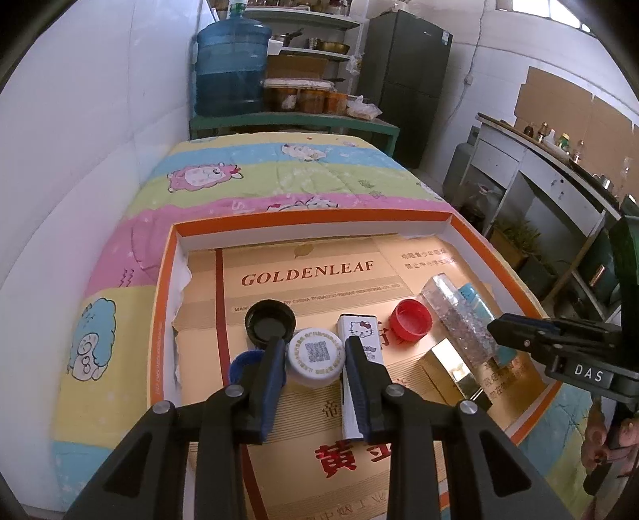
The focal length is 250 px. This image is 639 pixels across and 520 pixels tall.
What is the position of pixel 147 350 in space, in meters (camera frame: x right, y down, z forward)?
(-0.115, 0.058, 0.127)

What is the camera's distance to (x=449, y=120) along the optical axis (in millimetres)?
1738

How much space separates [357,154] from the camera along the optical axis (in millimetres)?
495

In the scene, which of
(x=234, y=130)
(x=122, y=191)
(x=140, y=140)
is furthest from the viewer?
(x=234, y=130)

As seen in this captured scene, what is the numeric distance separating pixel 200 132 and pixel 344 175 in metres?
0.672

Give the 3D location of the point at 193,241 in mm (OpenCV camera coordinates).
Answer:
(-107, -17, 192)

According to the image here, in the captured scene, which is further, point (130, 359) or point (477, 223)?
point (477, 223)

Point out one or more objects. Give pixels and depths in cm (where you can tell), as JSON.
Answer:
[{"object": "black cap", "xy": [270, 322], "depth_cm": 14.5}, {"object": "orange-rimmed tray", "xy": [320, 220], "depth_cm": 22.2}, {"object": "blue cap", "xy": [243, 363]}, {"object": "glitter lighter", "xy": [460, 316], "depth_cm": 16.0}, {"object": "gold lighter", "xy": [454, 367], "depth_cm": 12.9}, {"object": "Hello Kitty lighter", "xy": [363, 329], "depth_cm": 14.7}]

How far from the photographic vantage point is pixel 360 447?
104 mm

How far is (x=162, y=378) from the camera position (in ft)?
0.327

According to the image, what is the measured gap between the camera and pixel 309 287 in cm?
18.7

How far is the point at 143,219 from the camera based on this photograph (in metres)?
0.233

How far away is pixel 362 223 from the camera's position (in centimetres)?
23.9

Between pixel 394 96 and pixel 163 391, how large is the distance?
2.125m

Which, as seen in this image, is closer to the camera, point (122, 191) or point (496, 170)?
point (122, 191)

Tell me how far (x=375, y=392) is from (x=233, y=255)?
16.5cm

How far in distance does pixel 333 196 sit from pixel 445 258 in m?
0.158

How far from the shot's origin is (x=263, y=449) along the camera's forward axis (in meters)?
0.097
